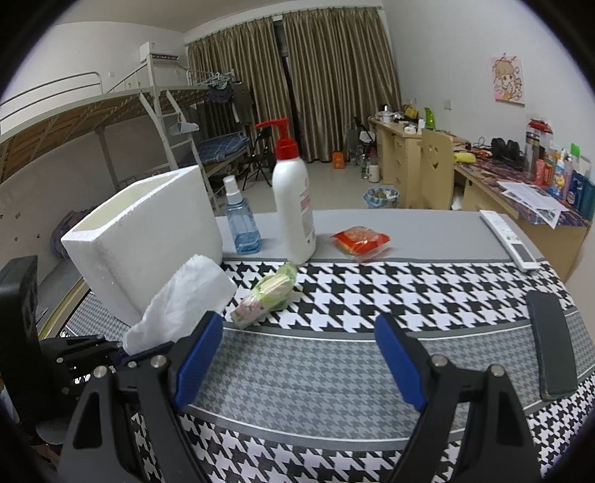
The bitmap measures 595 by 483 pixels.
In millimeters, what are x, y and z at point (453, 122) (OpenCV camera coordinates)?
(1356, -1140, 1389)

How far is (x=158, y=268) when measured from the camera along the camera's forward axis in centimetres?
22.0

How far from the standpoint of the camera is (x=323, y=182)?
272.3 centimetres

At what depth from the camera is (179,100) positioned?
7.203 ft

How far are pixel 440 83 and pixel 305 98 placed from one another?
2171mm

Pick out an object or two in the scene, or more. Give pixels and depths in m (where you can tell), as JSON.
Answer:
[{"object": "foam box", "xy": [149, 238], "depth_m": 0.205}, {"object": "dark phone", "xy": [552, 349]}, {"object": "white remote", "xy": [510, 238]}, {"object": "tissue", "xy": [186, 297], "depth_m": 0.167}, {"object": "white pump bottle", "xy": [294, 208], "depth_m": 0.279}, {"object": "green-and-pink soft packet", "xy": [268, 290], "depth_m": 0.246}]

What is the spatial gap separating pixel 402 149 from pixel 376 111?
2056 millimetres

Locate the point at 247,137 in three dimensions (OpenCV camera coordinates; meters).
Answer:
(-0.829, -1.909, 3.368)

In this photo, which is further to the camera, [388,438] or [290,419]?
[290,419]

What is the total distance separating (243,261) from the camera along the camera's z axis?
35.7 centimetres

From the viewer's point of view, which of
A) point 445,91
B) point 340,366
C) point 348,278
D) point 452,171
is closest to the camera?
point 340,366

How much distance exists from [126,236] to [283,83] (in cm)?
379.2

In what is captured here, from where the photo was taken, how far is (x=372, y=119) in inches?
104.05

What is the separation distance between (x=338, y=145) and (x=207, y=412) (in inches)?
150.48

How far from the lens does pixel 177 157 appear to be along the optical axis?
2.964 m

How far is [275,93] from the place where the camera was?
2.983 m

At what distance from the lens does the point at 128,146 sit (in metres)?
2.010

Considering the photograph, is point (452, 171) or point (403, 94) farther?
point (403, 94)
